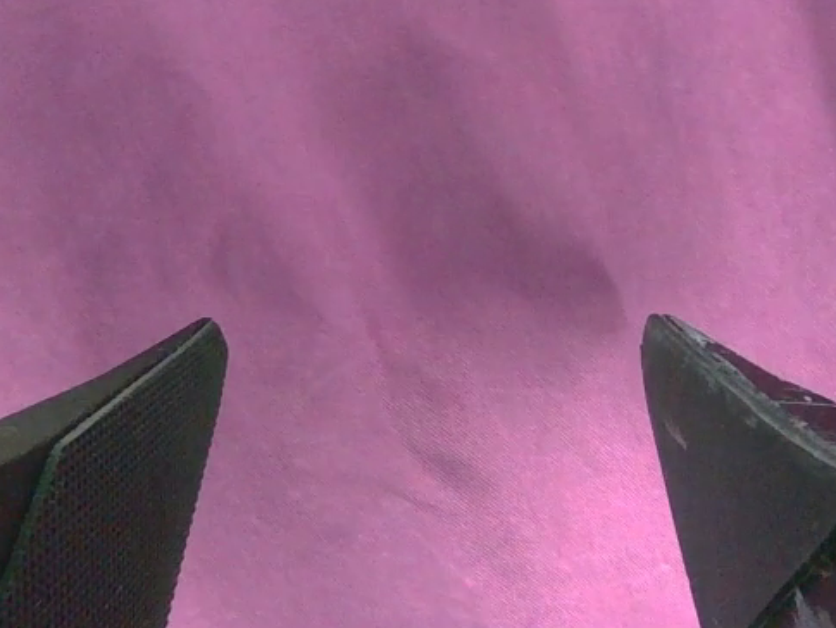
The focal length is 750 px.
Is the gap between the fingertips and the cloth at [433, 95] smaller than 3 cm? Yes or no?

no

